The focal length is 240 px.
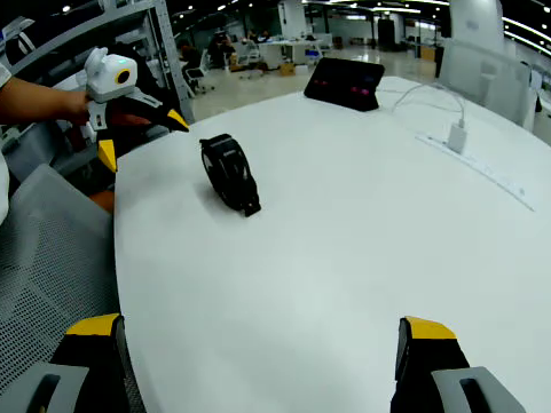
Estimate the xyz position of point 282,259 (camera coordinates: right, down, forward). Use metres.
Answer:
(0.007, 0.054, 0.246)

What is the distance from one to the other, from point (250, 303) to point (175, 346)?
0.082 meters

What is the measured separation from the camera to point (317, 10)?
4.338 meters

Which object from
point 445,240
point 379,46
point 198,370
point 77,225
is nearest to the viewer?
point 198,370

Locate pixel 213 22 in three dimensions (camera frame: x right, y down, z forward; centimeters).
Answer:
(-146.9, -458.3, 461.2)

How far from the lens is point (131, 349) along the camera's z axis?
0.573ft

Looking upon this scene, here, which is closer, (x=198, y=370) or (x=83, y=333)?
(x=83, y=333)

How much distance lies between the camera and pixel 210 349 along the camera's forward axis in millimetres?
180

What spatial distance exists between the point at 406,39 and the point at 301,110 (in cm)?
585.1

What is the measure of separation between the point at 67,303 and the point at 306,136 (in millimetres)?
454

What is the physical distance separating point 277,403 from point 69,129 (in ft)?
4.571

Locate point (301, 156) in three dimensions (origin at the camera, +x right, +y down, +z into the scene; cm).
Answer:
(4.3, -8.1, 38.7)

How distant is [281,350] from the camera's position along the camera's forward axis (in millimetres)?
176

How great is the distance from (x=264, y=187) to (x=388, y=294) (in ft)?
0.715

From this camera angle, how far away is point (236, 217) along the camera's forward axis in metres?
0.298

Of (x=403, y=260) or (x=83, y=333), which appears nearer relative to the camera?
(x=83, y=333)

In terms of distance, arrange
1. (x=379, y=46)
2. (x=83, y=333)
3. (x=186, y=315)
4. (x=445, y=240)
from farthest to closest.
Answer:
(x=379, y=46) > (x=445, y=240) > (x=186, y=315) > (x=83, y=333)

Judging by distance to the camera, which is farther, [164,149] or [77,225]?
[164,149]

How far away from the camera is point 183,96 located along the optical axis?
1.003 metres

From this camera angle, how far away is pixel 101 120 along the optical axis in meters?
0.283

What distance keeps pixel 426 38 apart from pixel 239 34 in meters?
4.466

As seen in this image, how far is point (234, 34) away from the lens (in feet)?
15.809

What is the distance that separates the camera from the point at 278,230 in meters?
0.276
